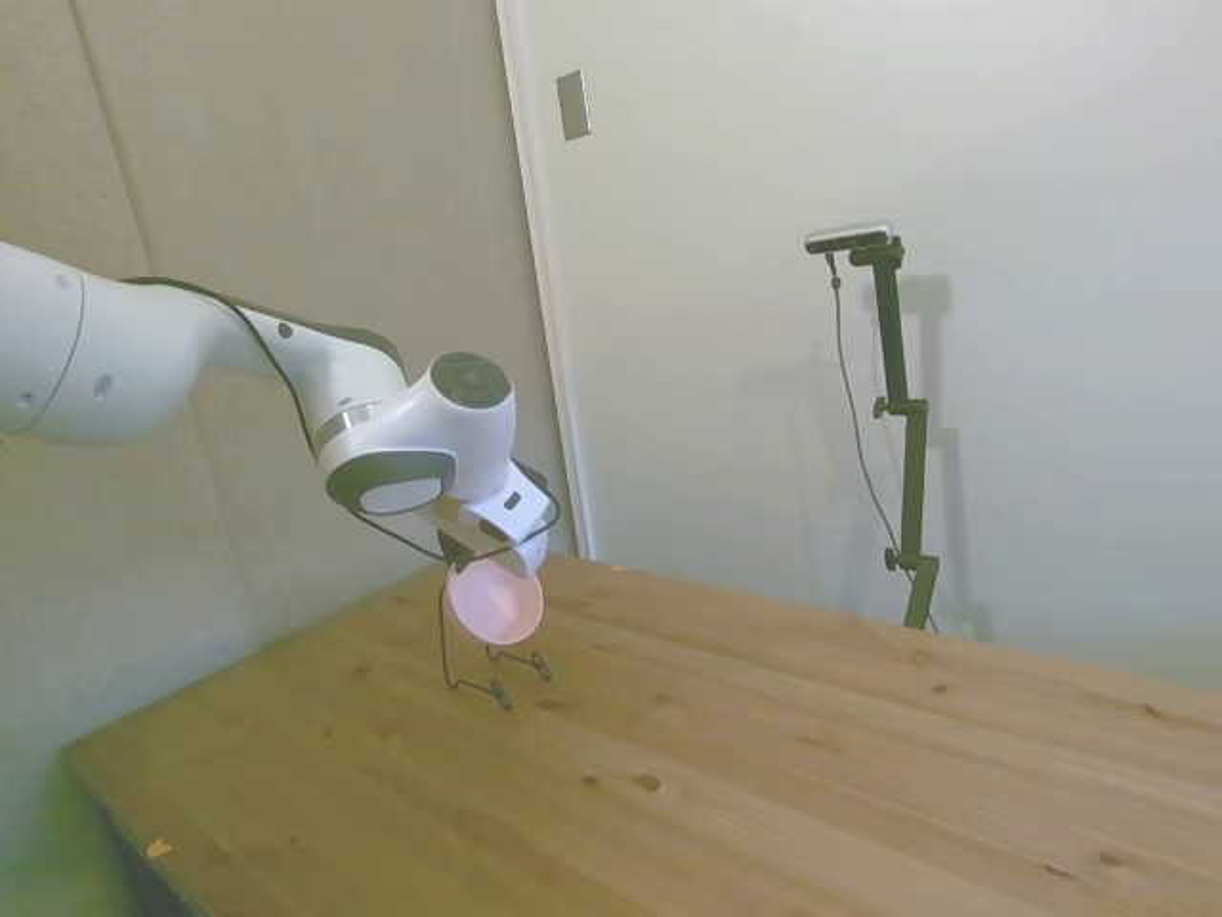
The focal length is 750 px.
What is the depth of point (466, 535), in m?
0.81
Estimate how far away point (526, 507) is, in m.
0.75
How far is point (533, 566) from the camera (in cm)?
79.7
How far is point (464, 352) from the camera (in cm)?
66.1
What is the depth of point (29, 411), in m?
0.43
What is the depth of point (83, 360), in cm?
43.1
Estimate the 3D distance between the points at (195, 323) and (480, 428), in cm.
22.6
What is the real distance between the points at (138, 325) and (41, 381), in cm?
6.2
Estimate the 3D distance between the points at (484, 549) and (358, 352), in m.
0.25
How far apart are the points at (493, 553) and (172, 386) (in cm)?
38.9
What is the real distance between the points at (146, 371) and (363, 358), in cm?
22.6
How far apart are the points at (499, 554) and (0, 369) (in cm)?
47.2
